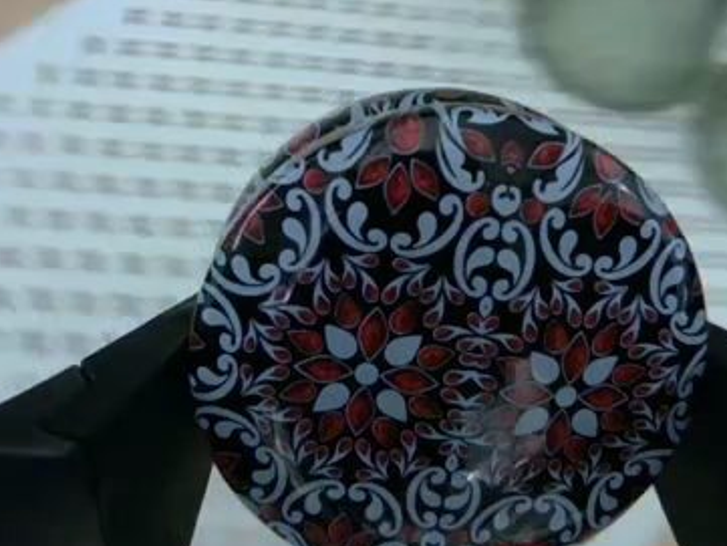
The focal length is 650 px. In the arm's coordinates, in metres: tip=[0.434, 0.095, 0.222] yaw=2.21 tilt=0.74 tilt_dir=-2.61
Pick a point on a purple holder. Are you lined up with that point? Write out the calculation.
Purple holder: at (446, 323)
Where the gripper would land, going straight down: (420, 316)
Offset right in the image ≈ -0.002 m
Offset up in the image ≈ -0.008 m
Image right, in the arm's axes = (cos(yaw), sin(yaw)) = (cos(2.21), sin(2.21)) = (-0.597, 0.803)
Image up, in the arm's axes = (-sin(yaw), cos(yaw)) = (-0.803, -0.597)
Move = offset right * image right + offset up * image up = -0.002 * (-0.597, 0.803) + (-0.008) * (-0.803, -0.597) = (0.008, 0.003) m
Target = tip + move = (0.434, 0.095) + (0.008, 0.003) = (0.442, 0.098) m
Length of the move = sqrt(0.008^2 + 0.003^2) = 0.009 m
Lined up (within 0.02 m)? 0.009 < 0.02, so yes
